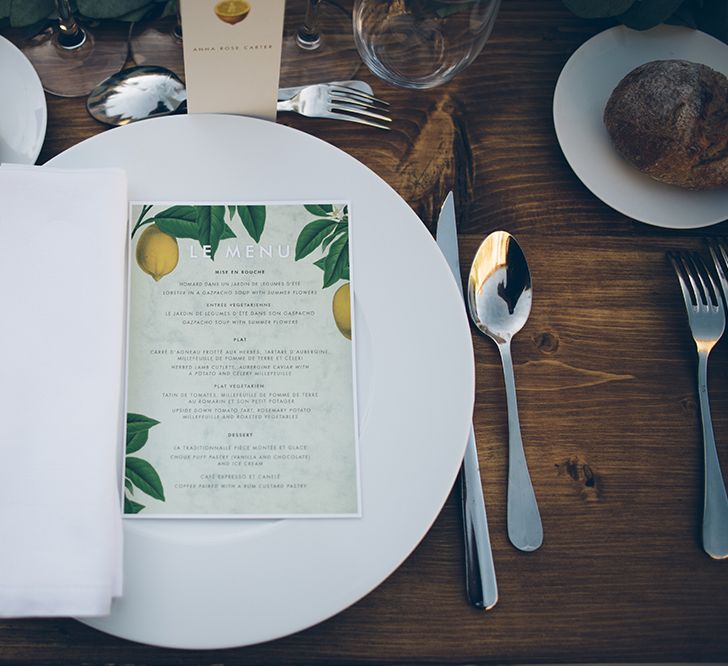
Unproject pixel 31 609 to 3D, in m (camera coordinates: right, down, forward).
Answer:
(-0.21, 0.17, 0.43)

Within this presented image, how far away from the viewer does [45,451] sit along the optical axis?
457 mm

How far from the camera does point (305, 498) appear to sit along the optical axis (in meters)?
0.49

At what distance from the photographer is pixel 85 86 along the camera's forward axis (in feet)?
2.03

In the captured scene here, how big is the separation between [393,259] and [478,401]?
0.14 metres

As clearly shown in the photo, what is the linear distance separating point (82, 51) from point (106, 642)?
20.1 inches

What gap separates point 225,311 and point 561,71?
40 centimetres

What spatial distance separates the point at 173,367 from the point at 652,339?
0.40 metres

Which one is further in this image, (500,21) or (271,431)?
(500,21)

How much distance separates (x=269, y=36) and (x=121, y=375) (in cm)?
27

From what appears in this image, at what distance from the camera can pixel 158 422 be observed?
500mm

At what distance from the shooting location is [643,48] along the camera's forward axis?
2.16 ft

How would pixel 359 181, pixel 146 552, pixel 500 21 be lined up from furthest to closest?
pixel 500 21, pixel 359 181, pixel 146 552

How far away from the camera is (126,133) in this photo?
1.81 feet

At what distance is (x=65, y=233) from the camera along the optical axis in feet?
1.63

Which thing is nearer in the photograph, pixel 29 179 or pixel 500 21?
pixel 29 179

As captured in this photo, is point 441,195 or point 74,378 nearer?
point 74,378

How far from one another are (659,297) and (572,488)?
19cm

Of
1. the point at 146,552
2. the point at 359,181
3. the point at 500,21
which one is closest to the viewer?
the point at 146,552

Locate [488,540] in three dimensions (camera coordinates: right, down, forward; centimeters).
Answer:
(9, 16, 52)

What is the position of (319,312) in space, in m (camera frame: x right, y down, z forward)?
(-0.03, -0.02, 0.53)

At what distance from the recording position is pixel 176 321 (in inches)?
20.6

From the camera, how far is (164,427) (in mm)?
500
